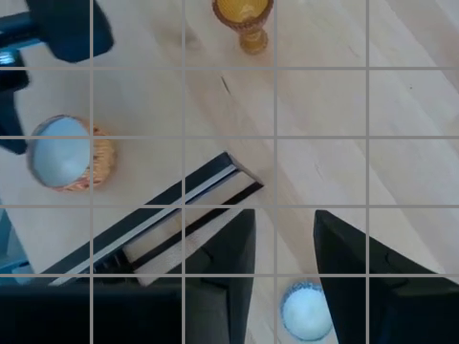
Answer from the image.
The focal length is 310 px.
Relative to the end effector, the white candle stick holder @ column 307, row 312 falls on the right.
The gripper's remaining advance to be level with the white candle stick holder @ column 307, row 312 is 0.169 m.
